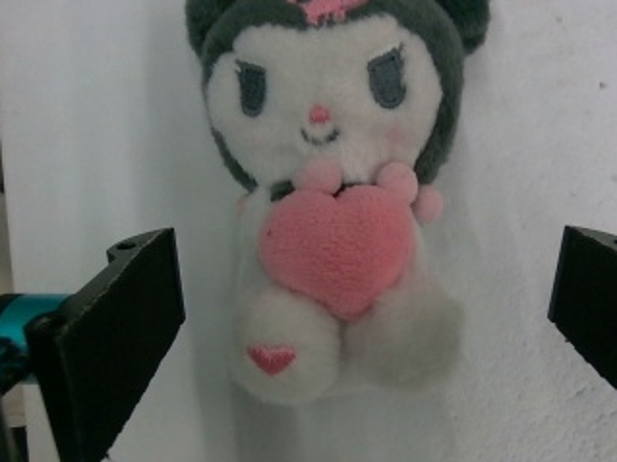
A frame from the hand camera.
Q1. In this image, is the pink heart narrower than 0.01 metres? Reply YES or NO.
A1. NO.

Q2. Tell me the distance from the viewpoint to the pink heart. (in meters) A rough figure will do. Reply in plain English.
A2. From the look of it, the pink heart is 0.07 metres from the camera.

